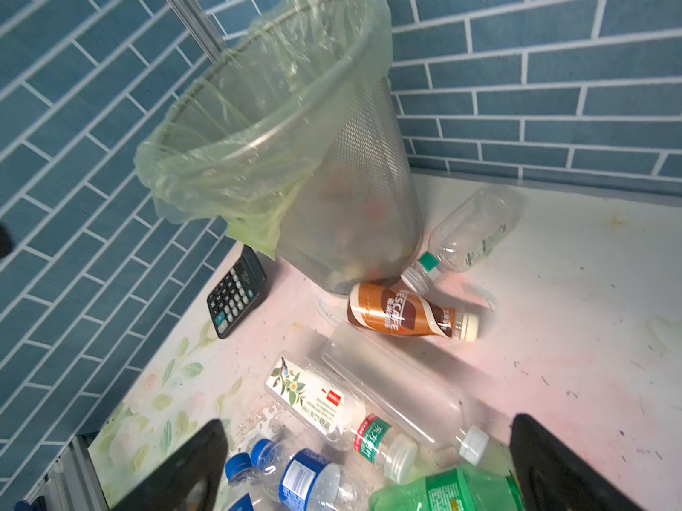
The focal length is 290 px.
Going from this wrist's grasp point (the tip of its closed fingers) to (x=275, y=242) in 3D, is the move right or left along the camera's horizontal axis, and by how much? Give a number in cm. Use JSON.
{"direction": "left", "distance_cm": 7.8}

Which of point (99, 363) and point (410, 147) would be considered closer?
point (410, 147)

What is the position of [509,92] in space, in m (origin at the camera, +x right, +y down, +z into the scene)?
(0.218, -0.197, 0.362)

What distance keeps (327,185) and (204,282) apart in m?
0.559

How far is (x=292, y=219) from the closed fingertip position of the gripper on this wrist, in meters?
0.231

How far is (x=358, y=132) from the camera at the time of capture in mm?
265

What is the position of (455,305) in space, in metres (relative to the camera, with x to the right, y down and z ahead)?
(0.158, 0.064, 0.381)

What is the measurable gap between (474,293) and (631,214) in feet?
0.695

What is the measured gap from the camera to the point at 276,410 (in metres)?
0.425

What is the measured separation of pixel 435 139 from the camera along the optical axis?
1.624ft

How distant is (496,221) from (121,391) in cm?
79.0

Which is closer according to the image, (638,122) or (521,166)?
(638,122)

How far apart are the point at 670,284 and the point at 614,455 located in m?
0.185

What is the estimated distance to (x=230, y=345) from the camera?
53.6 cm

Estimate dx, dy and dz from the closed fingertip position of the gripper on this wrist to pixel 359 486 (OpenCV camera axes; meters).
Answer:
(0.015, 0.198, 0.234)

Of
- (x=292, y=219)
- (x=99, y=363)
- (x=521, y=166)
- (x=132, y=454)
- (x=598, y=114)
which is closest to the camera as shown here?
(x=292, y=219)

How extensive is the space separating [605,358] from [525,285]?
4.21 inches

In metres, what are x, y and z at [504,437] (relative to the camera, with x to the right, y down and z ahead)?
(0.173, 0.181, 0.285)

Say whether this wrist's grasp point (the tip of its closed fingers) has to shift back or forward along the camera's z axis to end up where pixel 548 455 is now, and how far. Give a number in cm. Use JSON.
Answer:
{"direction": "back", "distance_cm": 2.3}

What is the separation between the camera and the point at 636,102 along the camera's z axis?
29.2 cm

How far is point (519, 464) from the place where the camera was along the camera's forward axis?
8.1 cm

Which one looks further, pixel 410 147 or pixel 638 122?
pixel 410 147

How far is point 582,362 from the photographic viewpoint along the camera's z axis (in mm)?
286

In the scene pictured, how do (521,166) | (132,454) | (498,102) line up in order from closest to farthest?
(498,102) < (521,166) < (132,454)

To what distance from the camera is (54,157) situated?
0.502 meters

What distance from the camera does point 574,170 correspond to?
392mm

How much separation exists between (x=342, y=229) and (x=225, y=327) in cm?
33.7
